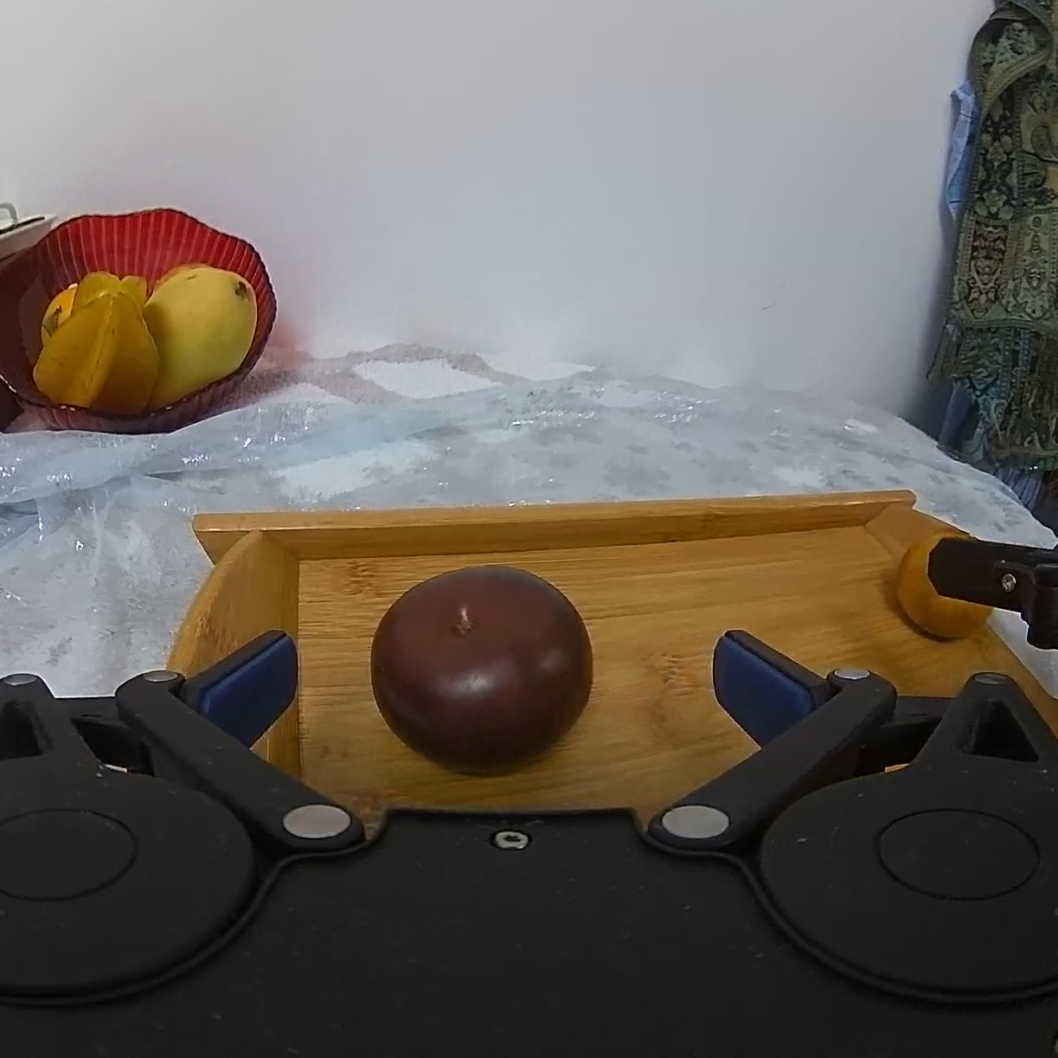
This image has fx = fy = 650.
For the dark brown fruit at pixel <481, 667> to get to the wooden tray at pixel <687, 540>, it must be dragged across the image to the right.
toward the wooden tray at pixel <687, 540>, the camera-relative depth direction for the dark brown fruit at pixel <481, 667>: farther
